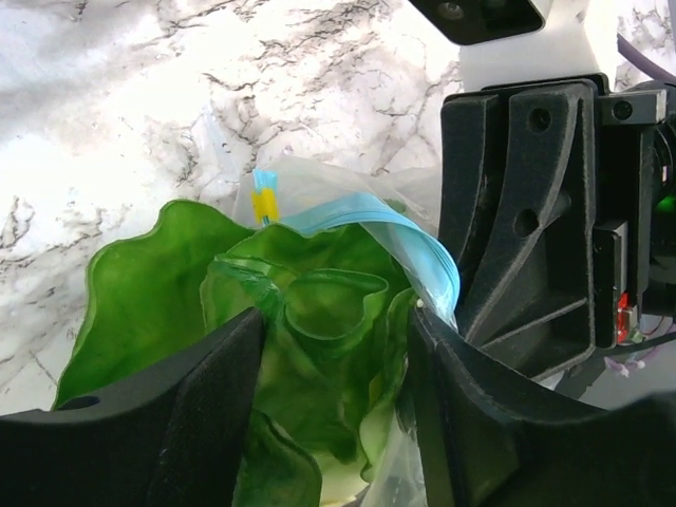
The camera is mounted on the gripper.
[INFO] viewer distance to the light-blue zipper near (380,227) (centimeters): 14.5
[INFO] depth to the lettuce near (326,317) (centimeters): 15.1
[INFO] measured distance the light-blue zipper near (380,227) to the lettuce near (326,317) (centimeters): 3.5
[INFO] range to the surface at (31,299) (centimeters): 20.7
